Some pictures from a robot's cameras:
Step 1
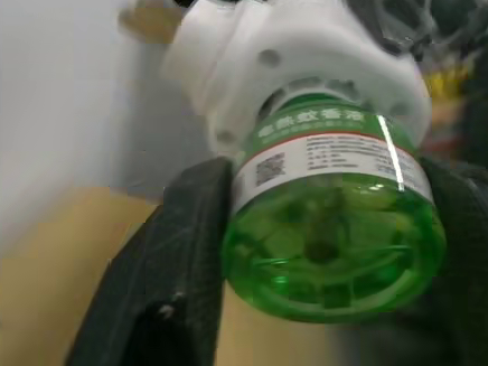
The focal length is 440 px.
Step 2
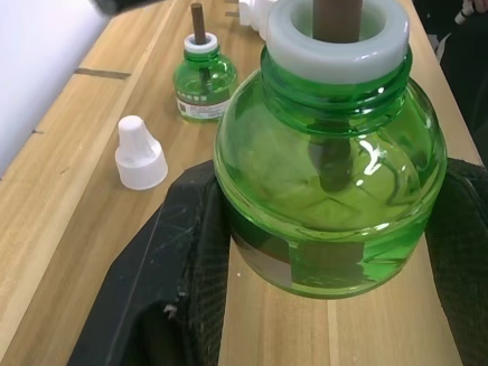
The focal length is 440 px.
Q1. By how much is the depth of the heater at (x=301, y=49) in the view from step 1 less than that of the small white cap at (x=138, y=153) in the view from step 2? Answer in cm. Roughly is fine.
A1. 14 cm

